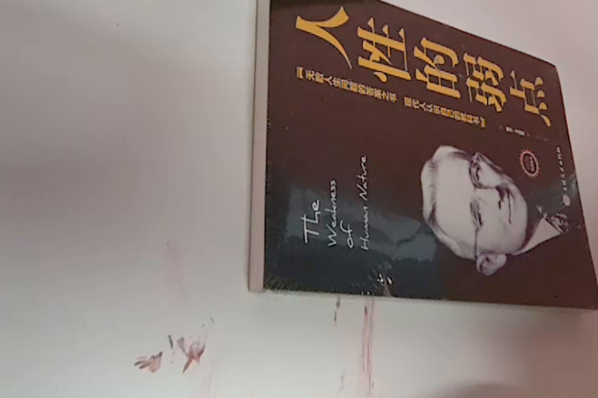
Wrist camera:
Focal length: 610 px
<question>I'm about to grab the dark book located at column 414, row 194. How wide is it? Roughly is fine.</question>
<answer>6 inches.</answer>
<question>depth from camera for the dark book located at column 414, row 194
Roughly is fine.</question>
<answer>12 inches.</answer>
